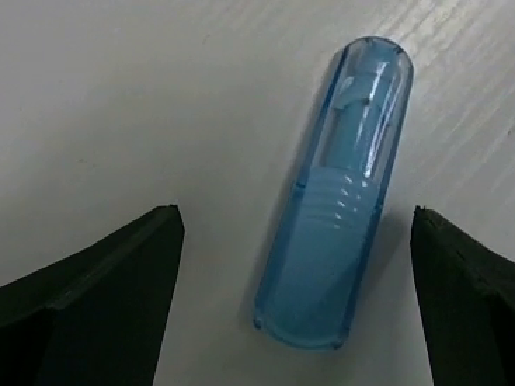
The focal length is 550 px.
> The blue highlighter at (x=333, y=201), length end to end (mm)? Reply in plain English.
Best guess, 83 mm.
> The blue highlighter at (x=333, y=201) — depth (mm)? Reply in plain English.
It's about 140 mm away.
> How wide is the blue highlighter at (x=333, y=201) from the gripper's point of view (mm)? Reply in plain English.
About 24 mm.
